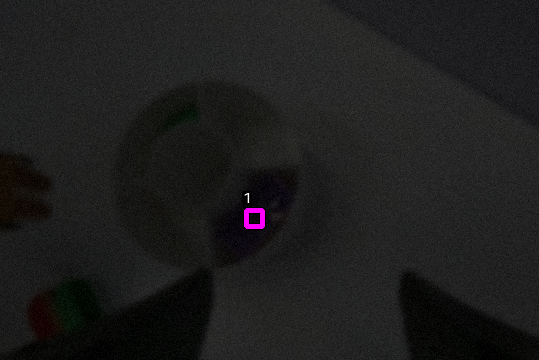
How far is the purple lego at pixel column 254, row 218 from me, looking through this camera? 11.8 inches
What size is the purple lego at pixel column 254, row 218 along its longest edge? 2.5 inches
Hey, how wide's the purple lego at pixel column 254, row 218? 1.3 inches
